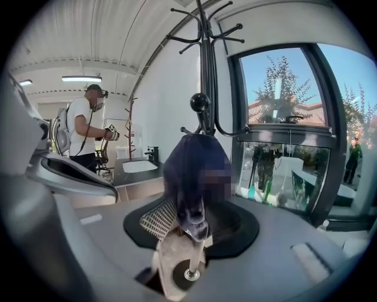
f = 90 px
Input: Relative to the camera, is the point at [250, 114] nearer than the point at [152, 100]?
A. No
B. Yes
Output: B.
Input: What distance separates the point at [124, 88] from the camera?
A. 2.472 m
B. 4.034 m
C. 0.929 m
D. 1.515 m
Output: A.
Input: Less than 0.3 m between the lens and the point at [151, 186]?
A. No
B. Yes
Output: A.
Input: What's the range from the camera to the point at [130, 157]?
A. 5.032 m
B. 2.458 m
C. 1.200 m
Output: C.
